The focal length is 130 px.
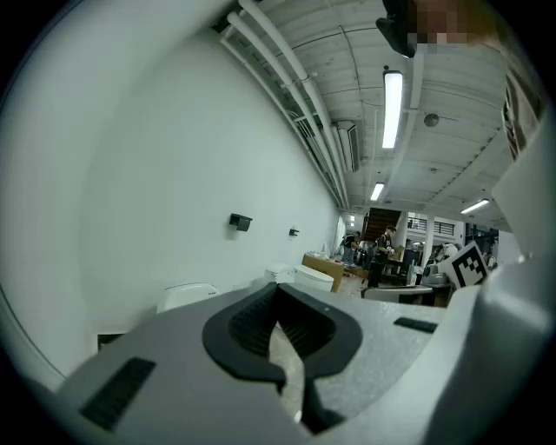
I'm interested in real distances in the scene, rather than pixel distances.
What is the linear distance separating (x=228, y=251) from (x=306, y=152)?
79.45 inches

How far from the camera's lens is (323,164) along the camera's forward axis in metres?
2.520

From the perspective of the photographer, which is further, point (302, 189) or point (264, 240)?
point (302, 189)

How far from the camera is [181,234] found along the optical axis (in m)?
0.783

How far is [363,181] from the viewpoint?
315.8cm

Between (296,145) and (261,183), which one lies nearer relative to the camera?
(261,183)

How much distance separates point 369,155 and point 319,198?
1410 mm

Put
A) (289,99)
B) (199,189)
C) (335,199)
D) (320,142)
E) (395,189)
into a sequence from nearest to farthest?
(199,189), (289,99), (320,142), (395,189), (335,199)

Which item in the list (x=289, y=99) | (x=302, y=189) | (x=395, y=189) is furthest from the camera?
(x=395, y=189)

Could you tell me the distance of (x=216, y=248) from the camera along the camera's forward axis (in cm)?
102.9

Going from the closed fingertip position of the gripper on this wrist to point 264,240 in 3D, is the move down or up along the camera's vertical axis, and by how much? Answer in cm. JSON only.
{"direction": "down", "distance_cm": 17.6}

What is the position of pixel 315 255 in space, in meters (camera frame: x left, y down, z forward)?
(-0.856, 0.748, 2.755)

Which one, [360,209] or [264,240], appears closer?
[264,240]

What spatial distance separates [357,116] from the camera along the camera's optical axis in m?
1.415

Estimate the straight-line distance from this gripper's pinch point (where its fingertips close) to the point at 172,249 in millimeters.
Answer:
957

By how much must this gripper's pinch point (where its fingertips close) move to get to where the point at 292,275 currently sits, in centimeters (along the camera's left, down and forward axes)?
(-18.5, 61.1, 142.3)

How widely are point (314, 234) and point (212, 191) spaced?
2.531 m

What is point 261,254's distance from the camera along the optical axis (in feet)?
4.944

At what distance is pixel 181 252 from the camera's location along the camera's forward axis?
793mm

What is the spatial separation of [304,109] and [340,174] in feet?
5.624

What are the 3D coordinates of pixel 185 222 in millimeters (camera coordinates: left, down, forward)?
(626, 14, 802)

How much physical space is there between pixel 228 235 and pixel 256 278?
714 mm

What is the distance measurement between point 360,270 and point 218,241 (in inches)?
184.31

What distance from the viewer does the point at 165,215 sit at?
687mm

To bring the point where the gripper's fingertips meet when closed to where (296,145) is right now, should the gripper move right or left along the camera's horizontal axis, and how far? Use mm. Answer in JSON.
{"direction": "right", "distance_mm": 299}

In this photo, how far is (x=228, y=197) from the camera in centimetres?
106.6

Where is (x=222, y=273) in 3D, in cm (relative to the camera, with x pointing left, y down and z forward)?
(48.8, 47.8, 110.3)
